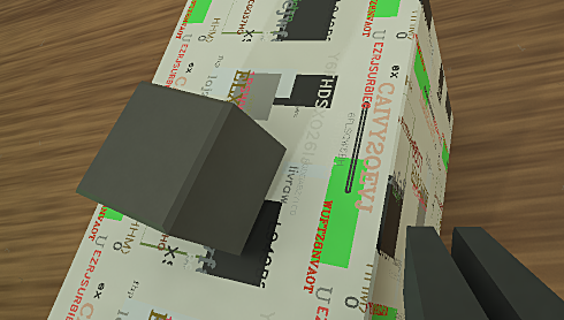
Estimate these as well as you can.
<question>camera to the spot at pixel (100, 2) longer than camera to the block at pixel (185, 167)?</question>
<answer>Yes</answer>
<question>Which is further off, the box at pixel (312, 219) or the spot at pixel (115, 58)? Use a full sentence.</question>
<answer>Given the box at pixel (312, 219) and the spot at pixel (115, 58), the farther one from the lens is the spot at pixel (115, 58).</answer>
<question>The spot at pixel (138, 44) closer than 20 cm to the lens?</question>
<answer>No</answer>
